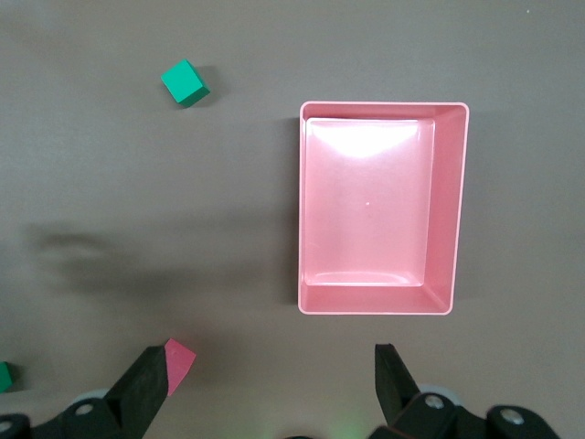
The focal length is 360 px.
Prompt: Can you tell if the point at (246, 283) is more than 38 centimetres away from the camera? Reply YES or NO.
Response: YES

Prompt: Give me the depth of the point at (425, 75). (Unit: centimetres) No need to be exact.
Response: approximately 58 centimetres

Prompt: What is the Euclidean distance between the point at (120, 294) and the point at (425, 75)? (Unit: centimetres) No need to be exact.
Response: approximately 67 centimetres

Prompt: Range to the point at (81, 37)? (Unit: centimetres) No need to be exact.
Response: approximately 58 centimetres

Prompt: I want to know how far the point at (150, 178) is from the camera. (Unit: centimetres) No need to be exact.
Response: approximately 62 centimetres

